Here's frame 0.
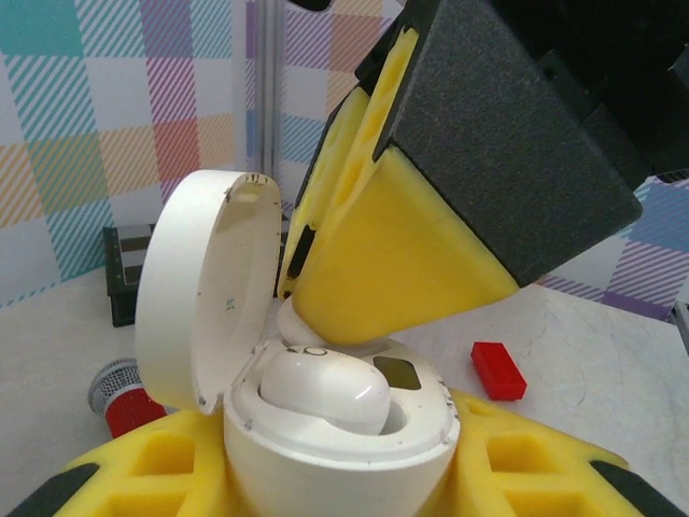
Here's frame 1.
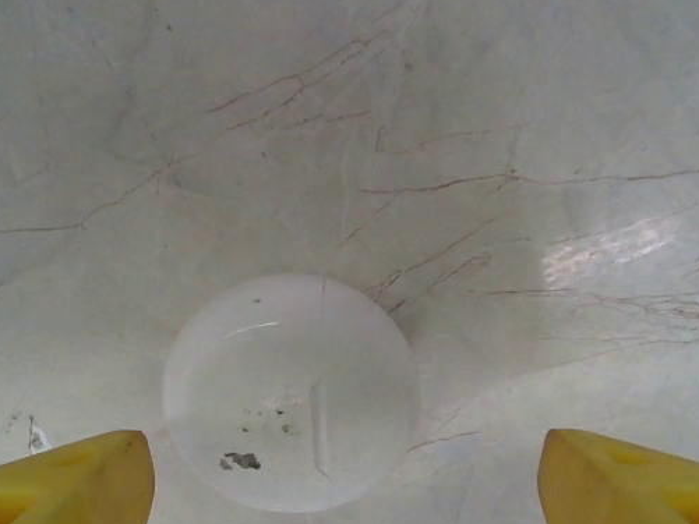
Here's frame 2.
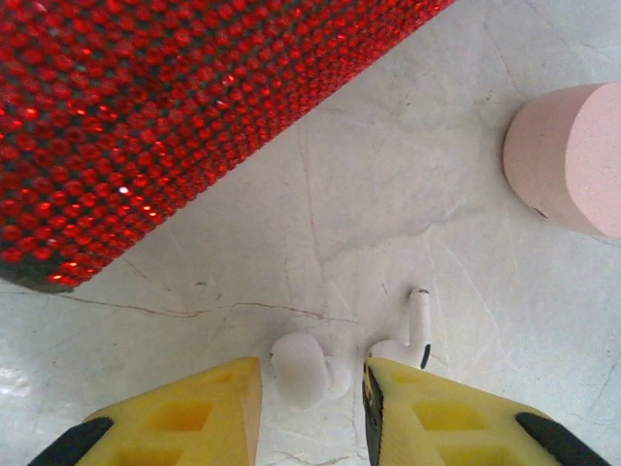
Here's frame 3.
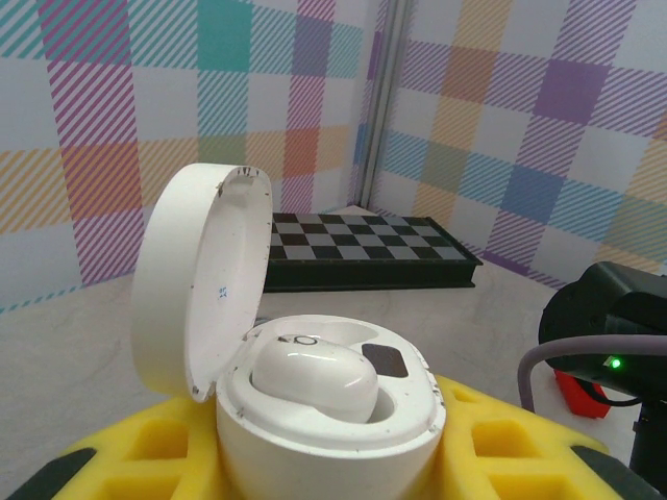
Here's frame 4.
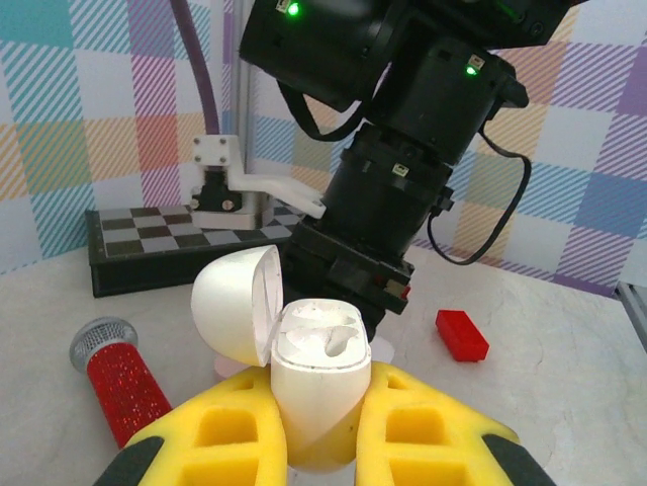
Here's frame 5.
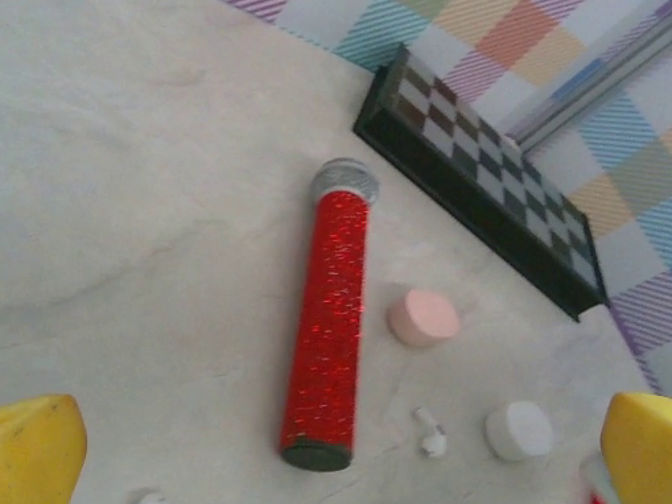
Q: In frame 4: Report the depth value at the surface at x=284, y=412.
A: 2.9 inches.
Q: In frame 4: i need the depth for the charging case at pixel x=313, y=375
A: 2.7 inches.
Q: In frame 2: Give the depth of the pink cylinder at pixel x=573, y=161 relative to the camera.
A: 4.3 inches.
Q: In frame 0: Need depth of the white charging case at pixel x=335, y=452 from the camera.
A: 2.1 inches.
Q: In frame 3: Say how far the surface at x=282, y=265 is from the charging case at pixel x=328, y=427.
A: 19.1 inches.
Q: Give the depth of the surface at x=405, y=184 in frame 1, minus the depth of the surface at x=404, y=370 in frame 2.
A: 0.9 inches.
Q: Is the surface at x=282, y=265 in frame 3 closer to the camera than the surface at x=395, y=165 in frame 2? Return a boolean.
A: False
